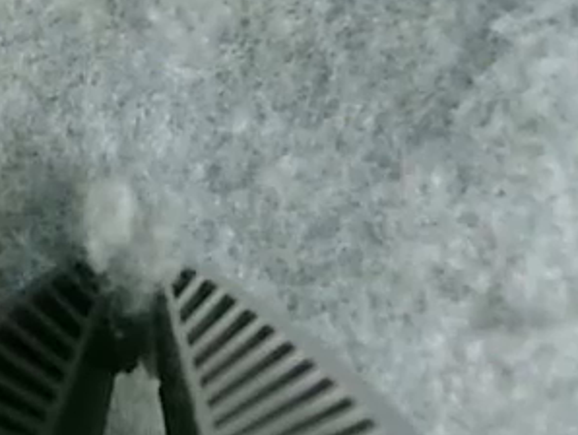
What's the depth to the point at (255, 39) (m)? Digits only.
0.130
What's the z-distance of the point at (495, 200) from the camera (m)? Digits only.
0.130
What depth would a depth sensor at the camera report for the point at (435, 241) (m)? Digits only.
0.130
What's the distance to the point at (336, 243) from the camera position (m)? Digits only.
0.131
